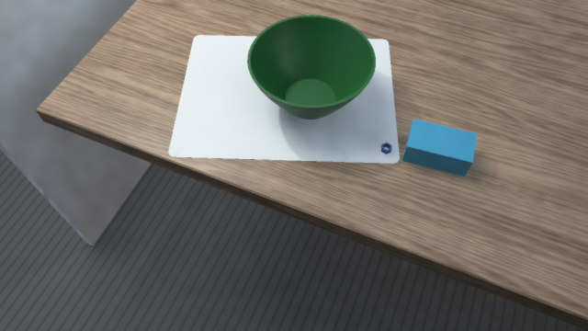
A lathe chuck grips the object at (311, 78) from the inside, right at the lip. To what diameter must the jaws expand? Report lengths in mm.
roughly 158 millimetres
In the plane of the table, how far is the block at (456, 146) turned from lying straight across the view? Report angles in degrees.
roughly 18 deg
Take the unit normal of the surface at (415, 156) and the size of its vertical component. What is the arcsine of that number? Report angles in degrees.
roughly 0 deg
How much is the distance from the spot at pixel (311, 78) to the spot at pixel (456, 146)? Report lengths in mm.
roughly 229 millimetres
